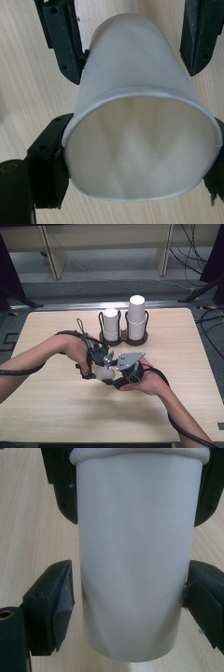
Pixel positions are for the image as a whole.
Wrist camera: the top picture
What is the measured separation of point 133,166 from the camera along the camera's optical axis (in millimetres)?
91

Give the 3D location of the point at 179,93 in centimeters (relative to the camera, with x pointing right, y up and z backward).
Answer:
(2.0, 0.6, -6.1)

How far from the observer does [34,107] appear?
228 mm

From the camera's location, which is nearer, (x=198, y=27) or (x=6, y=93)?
(x=198, y=27)

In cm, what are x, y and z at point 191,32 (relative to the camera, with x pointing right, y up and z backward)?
(3.7, 3.7, -9.3)

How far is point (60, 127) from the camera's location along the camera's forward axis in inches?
3.25

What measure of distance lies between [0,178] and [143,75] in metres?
0.05

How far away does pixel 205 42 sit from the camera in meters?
0.09

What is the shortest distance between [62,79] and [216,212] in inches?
8.58

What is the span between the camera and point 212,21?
8.5 cm

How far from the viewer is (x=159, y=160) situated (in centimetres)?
8.9

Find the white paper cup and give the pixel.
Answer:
(138, 116)

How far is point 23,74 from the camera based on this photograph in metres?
0.22

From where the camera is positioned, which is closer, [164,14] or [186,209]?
[164,14]

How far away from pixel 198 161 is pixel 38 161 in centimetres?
5.9

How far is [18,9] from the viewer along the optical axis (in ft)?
0.66

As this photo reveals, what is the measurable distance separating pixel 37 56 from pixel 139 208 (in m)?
0.20

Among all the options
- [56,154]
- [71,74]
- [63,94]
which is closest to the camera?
[56,154]
